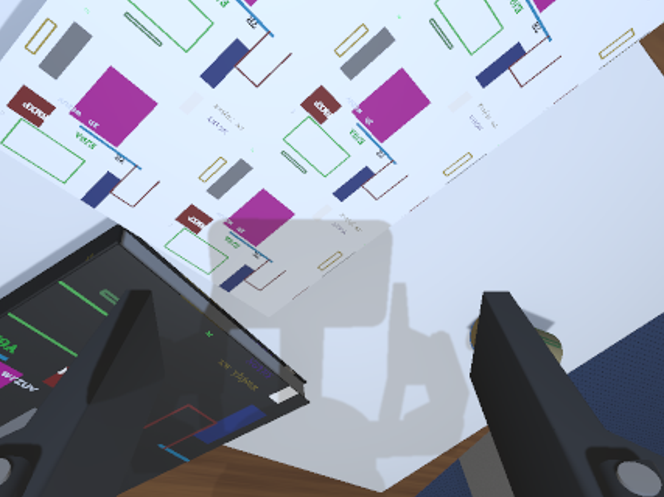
**Question:** Find the depth of pixel (308, 379). Tell me briefly.
**Answer:** Looks like 33.1 cm.

**Question:** For this photo, is pixel (325, 432) or pixel (232, 125) closer to the camera? Tell me briefly.
**Answer:** Pixel (232, 125), it seems.

**Question:** Taking pixel (366, 437) as the closer one, how much farther is pixel (621, 427)? Tell me briefly.
**Answer:** 202.7 cm, approximately.

**Question:** How far away does the book located at (304, 86) sit from the point where this was shot? Tell me briefly.
**Answer:** Maybe 19.6 cm.

**Question:** Give me the range from the camera to pixel (431, 389). Tell me briefly.
**Answer:** Looks like 35.8 cm.

**Question:** Measure the straight-line distance from the book located at (304, 86) to pixel (621, 427). Tell me briefly.
**Answer:** Close to 270.6 cm.

